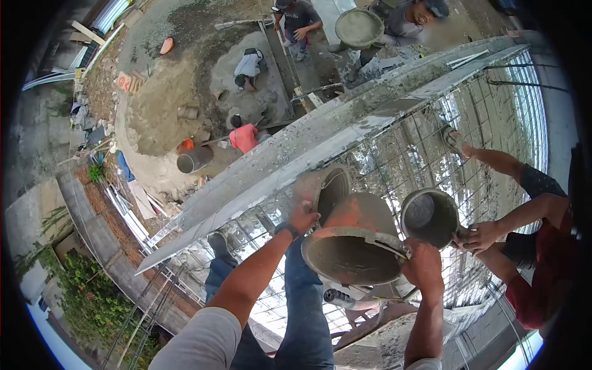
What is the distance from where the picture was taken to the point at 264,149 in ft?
3.880

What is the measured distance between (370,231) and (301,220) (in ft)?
0.739

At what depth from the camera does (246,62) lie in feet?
8.716

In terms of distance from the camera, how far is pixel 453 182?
91.2cm

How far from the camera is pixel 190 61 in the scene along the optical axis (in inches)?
123.23

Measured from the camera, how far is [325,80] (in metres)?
3.620

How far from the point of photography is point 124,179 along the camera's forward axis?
4.047 metres

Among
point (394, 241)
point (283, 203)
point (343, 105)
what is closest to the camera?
point (394, 241)

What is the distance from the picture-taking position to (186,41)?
2.977 meters

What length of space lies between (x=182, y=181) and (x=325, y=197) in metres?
4.088

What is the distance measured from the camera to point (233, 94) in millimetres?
3393

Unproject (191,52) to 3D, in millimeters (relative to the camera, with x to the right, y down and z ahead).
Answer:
(-2455, -3218, 3078)

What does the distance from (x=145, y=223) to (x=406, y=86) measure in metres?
6.710

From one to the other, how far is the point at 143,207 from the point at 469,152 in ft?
21.601

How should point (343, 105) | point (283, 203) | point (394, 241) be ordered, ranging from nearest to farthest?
point (394, 241)
point (283, 203)
point (343, 105)

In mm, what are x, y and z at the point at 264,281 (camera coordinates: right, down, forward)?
(-72, 211, 390)

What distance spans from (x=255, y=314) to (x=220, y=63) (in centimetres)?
437.5

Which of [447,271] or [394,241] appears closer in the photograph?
[394,241]

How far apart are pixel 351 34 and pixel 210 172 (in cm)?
400.8

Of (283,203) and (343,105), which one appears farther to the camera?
(343,105)

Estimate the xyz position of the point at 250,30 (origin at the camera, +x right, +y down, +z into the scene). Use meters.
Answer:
(-0.932, -3.201, 2.747)

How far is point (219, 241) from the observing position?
897 mm
